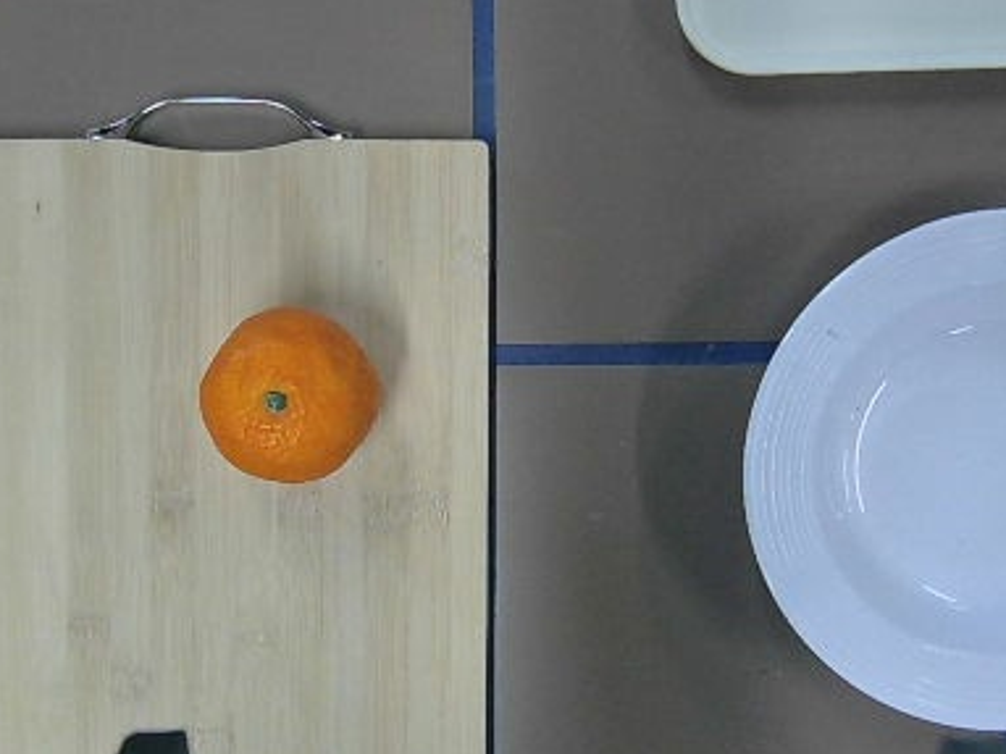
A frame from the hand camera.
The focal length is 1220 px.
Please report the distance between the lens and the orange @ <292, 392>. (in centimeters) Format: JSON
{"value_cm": 47.3}

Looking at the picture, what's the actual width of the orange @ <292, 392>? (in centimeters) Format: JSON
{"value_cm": 6.7}

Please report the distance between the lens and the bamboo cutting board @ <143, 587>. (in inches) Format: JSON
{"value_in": 21.7}

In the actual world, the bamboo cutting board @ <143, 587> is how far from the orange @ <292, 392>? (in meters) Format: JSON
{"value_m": 0.141}

